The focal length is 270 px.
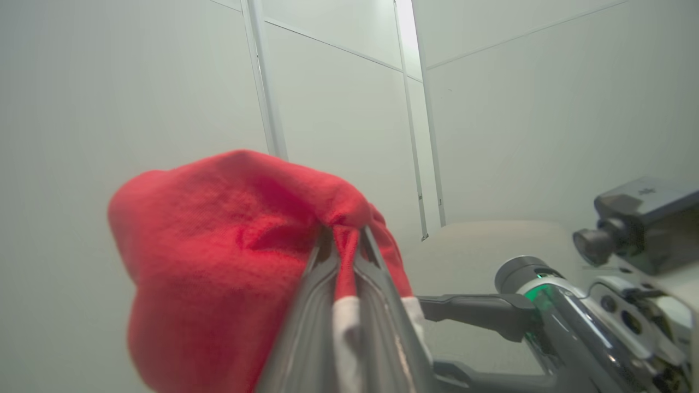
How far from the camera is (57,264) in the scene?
429mm

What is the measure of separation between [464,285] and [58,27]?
96.3 centimetres

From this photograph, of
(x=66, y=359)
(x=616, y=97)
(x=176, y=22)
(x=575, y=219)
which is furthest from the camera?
(x=575, y=219)

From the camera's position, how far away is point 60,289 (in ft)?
1.41

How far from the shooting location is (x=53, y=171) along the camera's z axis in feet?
1.41

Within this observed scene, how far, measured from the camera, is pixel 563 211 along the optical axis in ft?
3.39

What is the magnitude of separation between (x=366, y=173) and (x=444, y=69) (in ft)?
1.90

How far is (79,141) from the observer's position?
459mm

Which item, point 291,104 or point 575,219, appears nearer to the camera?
point 291,104

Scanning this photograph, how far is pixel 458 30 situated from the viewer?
1.10 m

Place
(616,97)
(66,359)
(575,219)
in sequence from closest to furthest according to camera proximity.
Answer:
(66,359) < (616,97) < (575,219)

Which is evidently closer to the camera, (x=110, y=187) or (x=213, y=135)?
(x=110, y=187)

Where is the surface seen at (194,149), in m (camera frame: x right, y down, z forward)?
(-0.363, -0.094, 0.629)

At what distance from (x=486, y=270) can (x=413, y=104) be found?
101.7cm

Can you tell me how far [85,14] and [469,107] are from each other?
1.23 m

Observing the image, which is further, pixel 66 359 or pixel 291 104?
pixel 291 104

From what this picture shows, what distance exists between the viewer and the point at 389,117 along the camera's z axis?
1.33 meters

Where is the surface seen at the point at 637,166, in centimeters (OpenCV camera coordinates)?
(100.2, -7.9, 86.9)

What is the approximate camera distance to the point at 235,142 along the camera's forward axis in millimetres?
712

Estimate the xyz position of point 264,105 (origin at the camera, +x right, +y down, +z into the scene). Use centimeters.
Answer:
(-24.7, -25.2, 79.3)

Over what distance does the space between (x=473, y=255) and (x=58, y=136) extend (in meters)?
1.01

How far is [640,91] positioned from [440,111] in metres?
0.68

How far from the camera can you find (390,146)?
1.34 m
